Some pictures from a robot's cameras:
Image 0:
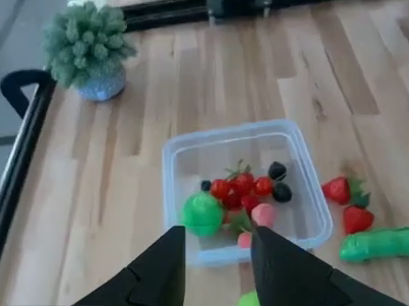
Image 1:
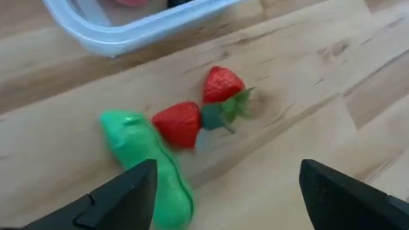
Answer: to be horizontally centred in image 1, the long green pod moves right.
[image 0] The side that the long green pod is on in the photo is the right.
